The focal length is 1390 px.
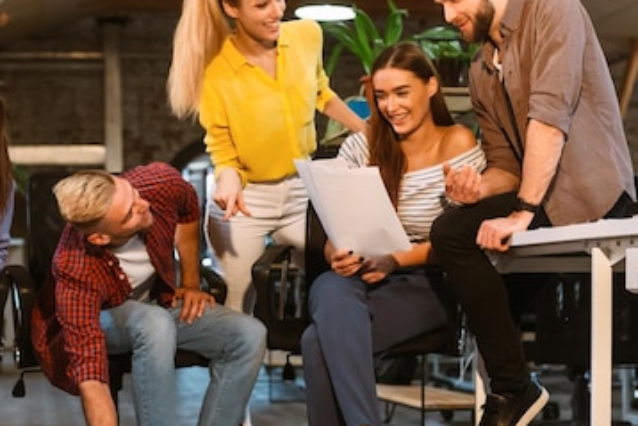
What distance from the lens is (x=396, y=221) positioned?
3092mm

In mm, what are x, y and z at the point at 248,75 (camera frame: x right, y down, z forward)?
(-180, -350, 3539)

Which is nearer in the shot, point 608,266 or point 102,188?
point 608,266

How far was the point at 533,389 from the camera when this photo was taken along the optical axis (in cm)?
297

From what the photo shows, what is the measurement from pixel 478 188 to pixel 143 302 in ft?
2.93

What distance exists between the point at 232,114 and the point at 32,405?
129 inches

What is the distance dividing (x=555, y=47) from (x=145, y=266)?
112cm

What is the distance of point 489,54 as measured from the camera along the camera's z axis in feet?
10.6

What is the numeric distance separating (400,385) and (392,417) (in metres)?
0.48

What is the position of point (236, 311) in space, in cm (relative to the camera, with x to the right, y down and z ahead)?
(-20, 24, 342)

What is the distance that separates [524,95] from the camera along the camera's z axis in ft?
10.2

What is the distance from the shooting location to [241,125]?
351 cm

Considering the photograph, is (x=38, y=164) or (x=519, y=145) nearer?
(x=519, y=145)

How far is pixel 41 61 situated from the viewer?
14673 millimetres

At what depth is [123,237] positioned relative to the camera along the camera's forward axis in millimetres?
3273

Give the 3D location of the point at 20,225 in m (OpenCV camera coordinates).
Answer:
(-2.89, 0.12, 13.32)

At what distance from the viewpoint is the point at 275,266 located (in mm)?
3489

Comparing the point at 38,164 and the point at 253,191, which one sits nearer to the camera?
the point at 253,191

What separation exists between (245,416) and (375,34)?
2618 mm

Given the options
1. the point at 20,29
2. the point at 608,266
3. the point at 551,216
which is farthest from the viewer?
the point at 20,29

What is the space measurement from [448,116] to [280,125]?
0.43 m

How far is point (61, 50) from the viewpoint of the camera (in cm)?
1477

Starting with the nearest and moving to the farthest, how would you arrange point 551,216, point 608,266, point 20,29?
point 608,266, point 551,216, point 20,29
